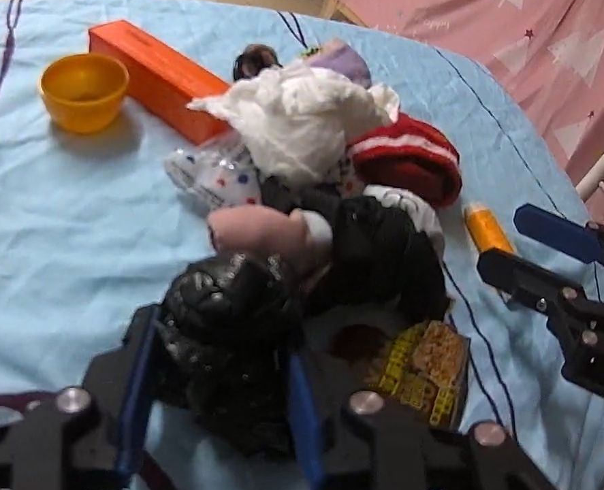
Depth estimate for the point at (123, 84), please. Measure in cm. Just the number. 16.4
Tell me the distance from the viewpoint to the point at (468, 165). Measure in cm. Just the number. 26.5
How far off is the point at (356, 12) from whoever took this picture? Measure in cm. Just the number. 164.0
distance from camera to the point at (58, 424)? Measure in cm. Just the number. 6.2
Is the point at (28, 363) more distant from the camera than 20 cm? nope
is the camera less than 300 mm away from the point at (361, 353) yep
